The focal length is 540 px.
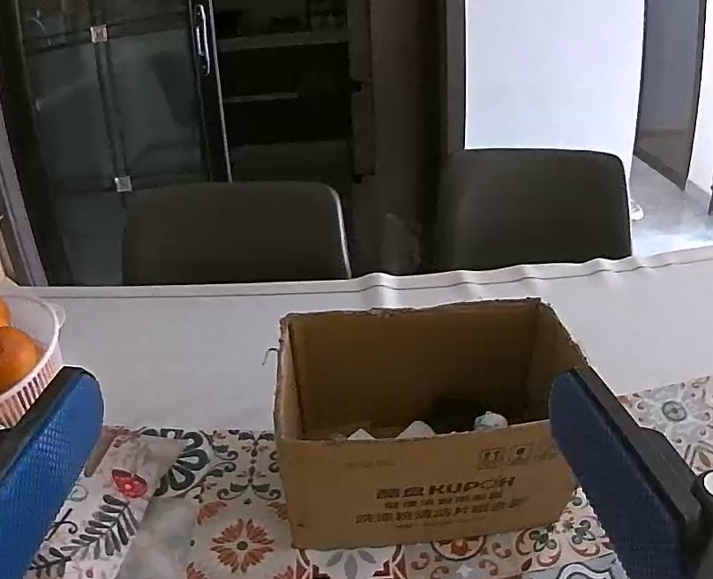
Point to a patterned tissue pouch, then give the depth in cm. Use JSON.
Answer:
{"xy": [102, 509], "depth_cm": 39.7}

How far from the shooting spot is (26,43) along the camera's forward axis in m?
1.378

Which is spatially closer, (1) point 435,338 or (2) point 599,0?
(1) point 435,338

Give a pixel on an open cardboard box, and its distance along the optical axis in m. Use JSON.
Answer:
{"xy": [420, 447], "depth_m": 0.350}

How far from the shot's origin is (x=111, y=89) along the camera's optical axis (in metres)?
1.497

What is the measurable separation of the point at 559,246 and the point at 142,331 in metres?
0.725

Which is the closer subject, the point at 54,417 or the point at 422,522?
the point at 54,417

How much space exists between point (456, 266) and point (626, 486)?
35.68 inches

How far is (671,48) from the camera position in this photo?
3.041m

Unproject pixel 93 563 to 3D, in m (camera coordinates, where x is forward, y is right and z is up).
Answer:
(0.361, -0.205, -0.229)

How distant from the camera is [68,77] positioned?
1459 millimetres

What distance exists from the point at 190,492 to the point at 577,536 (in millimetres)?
357

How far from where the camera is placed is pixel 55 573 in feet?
1.091

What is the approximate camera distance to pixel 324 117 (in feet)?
10.739

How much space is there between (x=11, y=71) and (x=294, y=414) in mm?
1634

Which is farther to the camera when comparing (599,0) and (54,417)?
(599,0)

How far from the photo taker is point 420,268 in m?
2.008

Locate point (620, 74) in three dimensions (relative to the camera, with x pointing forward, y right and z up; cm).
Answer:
(145.4, 83.8, 64.0)

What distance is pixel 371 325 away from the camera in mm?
471
